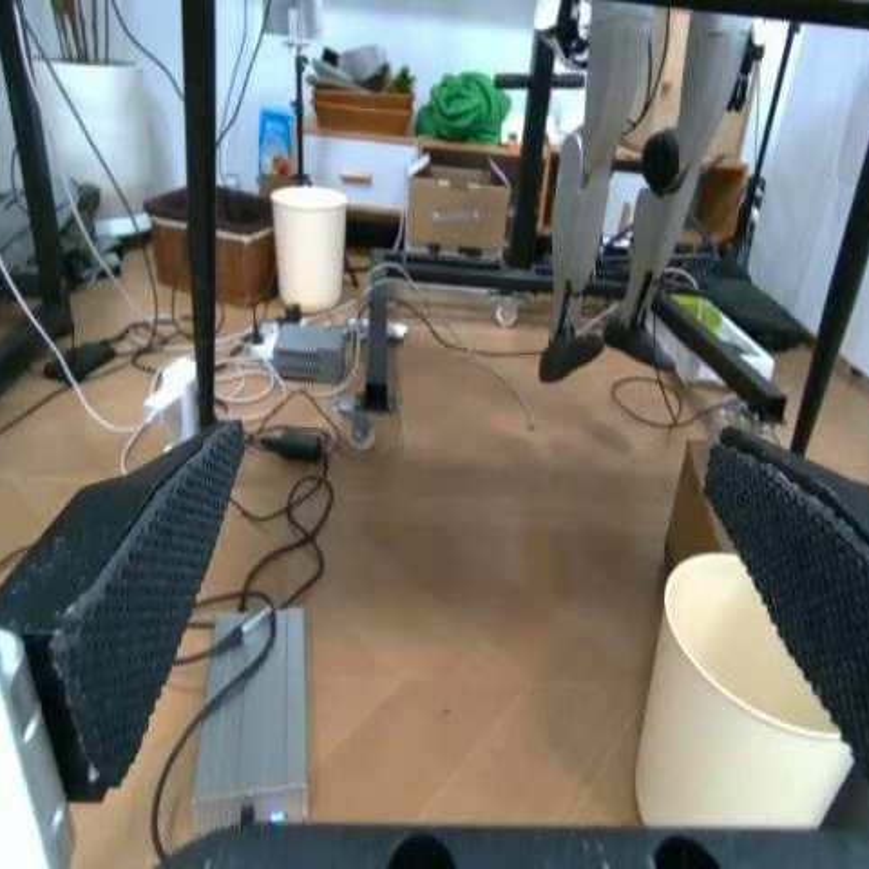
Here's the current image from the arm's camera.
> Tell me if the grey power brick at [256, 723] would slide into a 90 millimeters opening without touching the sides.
nope
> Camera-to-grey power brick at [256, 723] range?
Maybe 779 millimeters.
